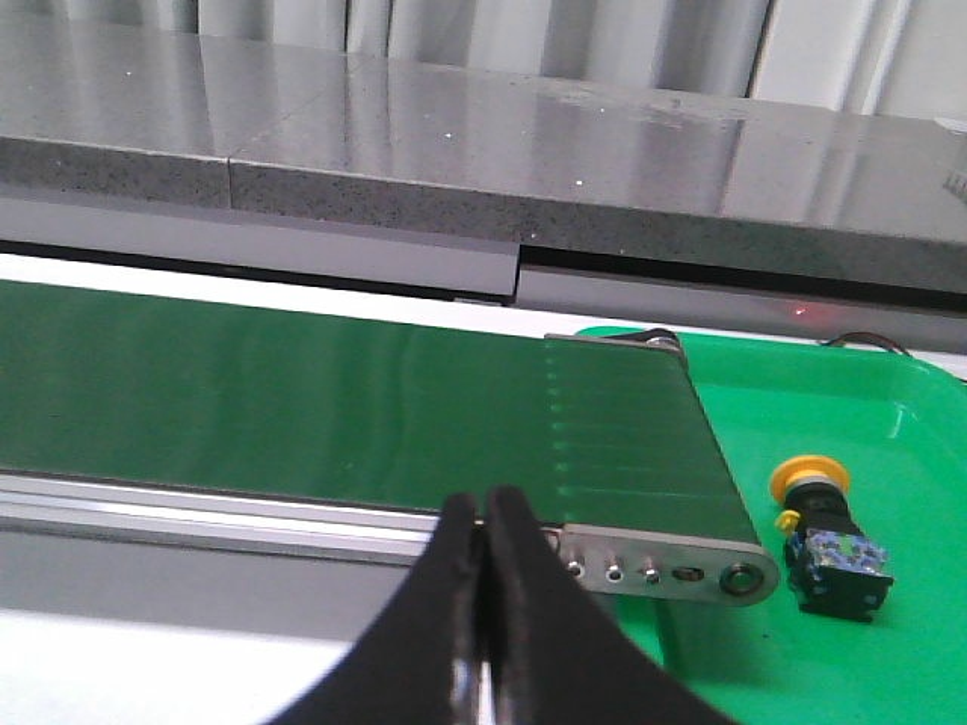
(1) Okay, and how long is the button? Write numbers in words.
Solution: eight centimetres
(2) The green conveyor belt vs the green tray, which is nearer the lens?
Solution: the green conveyor belt
